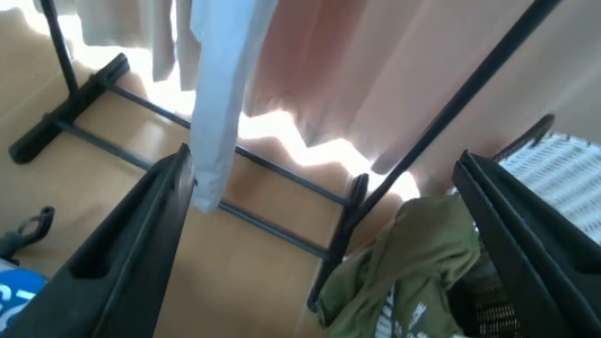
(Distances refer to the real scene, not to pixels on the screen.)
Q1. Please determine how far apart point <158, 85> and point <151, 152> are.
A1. The real-world distance between point <158, 85> and point <151, 152> is approximately 18.8 cm.

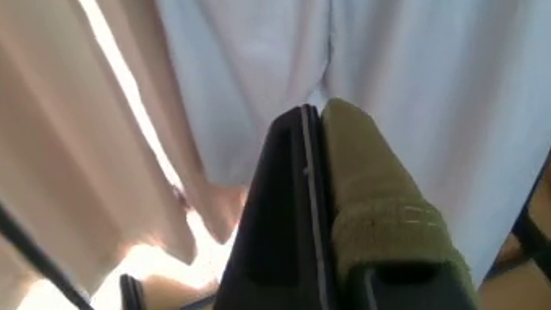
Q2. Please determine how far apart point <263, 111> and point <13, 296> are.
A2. The real-world distance between point <263, 111> and point <13, 296> is approximately 57.6 cm.

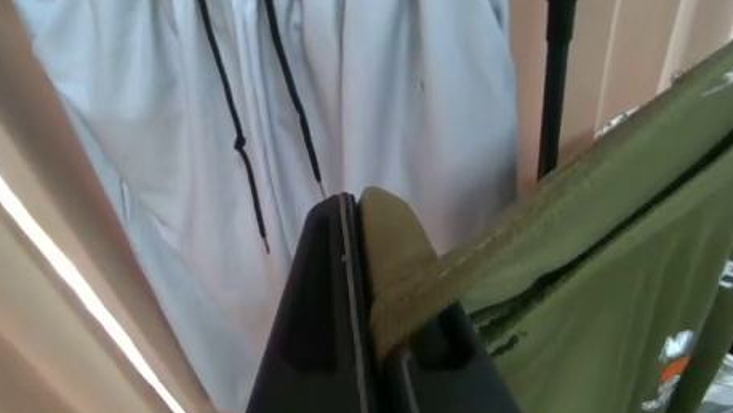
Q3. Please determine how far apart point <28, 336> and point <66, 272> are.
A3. The real-world distance between point <28, 336> and point <66, 272> is approximately 10.0 cm.

